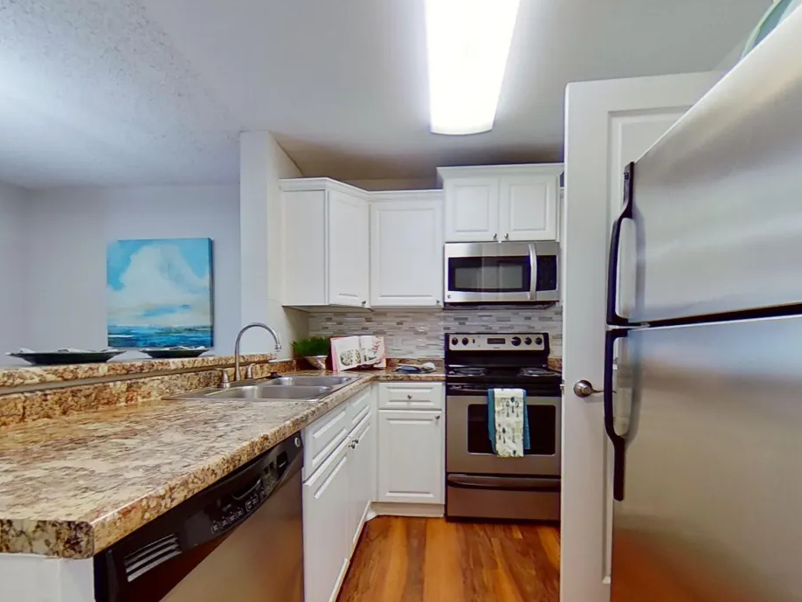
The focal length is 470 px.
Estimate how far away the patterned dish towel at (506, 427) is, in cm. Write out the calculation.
Opposite edges: (504, 388), (511, 457)
Physical size: about 39.2 cm
Size in the image = sqrt((511 - 504)^2 + (457 - 388)^2) = 69 px
Distance = focal length * physical size / size in the image = 470 * 39.2 / 69 = 267.0 cm
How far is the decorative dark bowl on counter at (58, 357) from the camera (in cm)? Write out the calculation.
Opposite edges: (10, 356), (121, 352)
Physical size: about 35.9 cm
Size in the image = sqrt((121 - 10)^2 + (356 - 352)^2) = 111 px
Distance = focal length * physical size / size in the image = 470 * 35.9 / 111 = 152.0 cm
